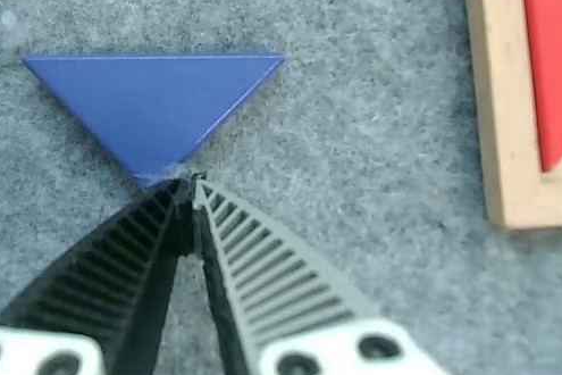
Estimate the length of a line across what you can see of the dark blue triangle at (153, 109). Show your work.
Physical span ≈ 3.1 cm
Edge pixels: (153, 53), (154, 183)
Span in pixels = √((154 - 153)² + (183 - 53)²) = 130 px
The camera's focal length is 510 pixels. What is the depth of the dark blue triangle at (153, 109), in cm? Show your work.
Distance = focal length · physical span / span in pixels = 510 · 3.1 / 130 = 12.2 cm
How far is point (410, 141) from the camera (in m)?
0.124
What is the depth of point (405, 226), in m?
0.124
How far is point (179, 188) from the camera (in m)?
0.120
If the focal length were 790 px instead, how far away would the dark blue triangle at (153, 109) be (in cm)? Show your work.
Distance = focal length · physical span / span in pixels = 790 · 3.1 / 130 = 18.8 cm
